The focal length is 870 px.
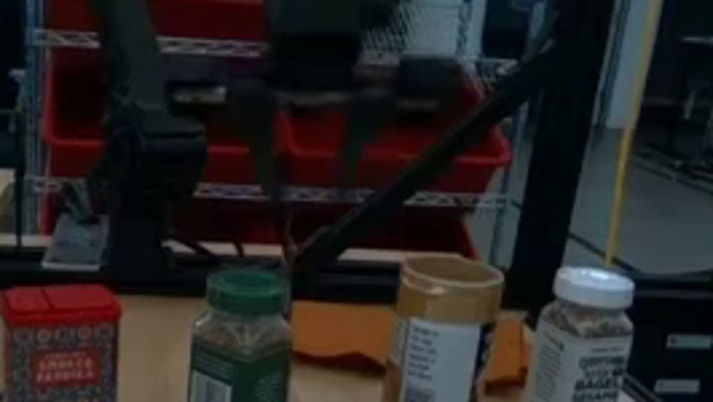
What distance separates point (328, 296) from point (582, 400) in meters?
0.29

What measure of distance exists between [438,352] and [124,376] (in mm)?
224

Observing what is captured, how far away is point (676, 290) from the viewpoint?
88.4 cm

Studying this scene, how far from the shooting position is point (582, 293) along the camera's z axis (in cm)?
54.1

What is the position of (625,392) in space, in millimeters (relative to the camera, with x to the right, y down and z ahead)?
(197, 144, 663)

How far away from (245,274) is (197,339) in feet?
0.15

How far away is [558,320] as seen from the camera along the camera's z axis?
550mm

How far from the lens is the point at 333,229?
810mm

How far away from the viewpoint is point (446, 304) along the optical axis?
1.611 feet

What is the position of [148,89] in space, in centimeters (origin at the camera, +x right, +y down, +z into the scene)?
(-17.2, -9.0, 71.2)

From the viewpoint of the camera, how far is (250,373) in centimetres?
44.9

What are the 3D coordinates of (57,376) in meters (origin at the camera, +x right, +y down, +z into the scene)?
(-0.168, 0.098, 0.464)

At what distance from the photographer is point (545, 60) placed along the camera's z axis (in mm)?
825

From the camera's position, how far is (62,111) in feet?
6.54

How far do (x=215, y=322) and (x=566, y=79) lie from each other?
19.11 inches

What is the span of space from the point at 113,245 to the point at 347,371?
24.8 cm

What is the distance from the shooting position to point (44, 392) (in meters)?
0.46
